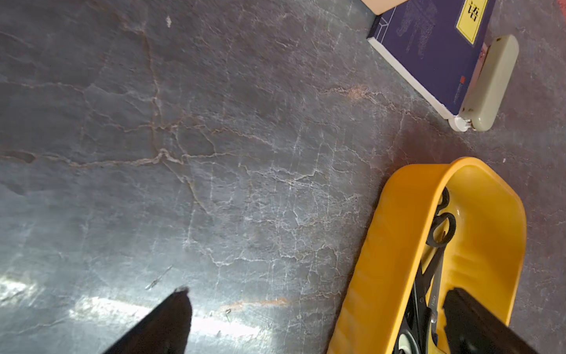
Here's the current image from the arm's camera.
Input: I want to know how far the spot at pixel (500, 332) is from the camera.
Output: 6.7 centimeters.
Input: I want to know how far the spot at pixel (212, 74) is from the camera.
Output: 17.3 centimeters.
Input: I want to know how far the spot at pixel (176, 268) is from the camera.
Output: 18.0 centimeters.
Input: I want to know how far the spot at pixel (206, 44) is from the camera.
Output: 16.9 centimeters.
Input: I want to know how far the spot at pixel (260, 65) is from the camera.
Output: 18.4 centimeters.
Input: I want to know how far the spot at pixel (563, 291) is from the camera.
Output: 46.8 centimeters.
